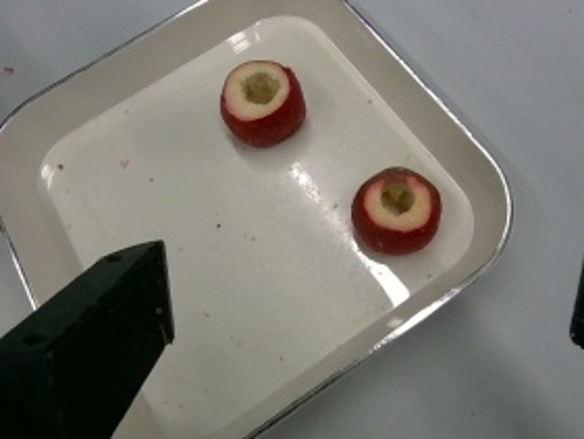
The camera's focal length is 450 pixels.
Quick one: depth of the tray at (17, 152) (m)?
0.185 m.
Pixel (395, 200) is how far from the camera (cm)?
Estimated at 14.4 cm.
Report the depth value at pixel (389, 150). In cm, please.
Estimated at 16.8 cm.
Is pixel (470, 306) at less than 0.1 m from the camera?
No.
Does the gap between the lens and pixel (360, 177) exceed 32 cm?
No.
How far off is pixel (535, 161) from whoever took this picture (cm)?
The depth is 16.0 cm.
